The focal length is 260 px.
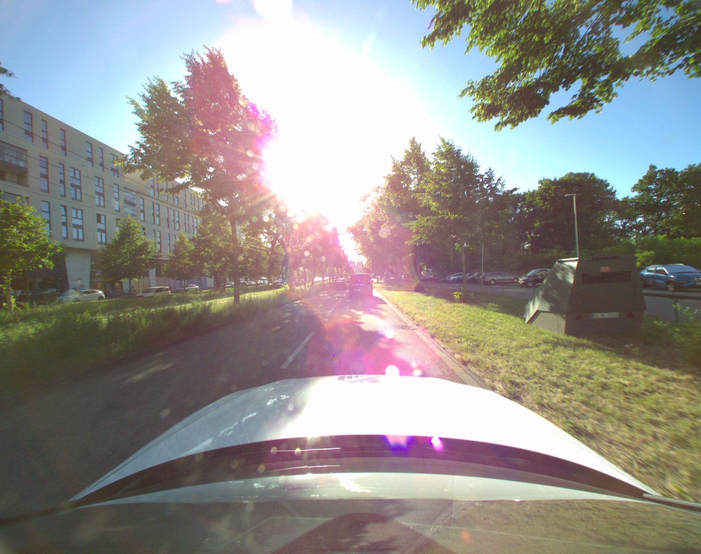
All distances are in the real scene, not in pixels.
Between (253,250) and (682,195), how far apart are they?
84.8m

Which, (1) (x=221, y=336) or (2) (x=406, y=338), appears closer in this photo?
(2) (x=406, y=338)

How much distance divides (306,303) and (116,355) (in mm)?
11184

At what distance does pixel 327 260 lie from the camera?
1770 inches

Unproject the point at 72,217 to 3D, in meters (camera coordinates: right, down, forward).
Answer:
(-39.71, -7.99, 36.75)

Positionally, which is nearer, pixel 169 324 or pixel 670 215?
pixel 169 324

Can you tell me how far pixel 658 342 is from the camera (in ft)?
15.8

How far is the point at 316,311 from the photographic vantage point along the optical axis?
12.0 m

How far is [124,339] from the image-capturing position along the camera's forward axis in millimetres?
5492

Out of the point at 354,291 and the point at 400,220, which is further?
the point at 400,220

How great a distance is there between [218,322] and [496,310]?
9.48m

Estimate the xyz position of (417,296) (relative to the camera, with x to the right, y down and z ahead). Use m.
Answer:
(3.97, 1.32, 16.84)

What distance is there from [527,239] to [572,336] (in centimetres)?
7391

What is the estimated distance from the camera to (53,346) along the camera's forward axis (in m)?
4.22

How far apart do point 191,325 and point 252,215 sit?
25.8ft

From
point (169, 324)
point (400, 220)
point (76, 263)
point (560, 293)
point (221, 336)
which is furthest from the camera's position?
point (76, 263)

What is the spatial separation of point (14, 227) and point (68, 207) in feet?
109

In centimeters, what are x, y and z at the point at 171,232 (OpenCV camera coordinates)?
(-4148, -962, 5902)

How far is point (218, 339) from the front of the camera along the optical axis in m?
6.86

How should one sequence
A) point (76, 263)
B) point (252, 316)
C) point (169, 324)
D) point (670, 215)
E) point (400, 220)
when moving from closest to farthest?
point (169, 324) < point (252, 316) < point (400, 220) < point (76, 263) < point (670, 215)

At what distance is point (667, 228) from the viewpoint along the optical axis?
5464 cm

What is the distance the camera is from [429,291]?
2167 cm

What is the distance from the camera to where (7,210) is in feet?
40.7
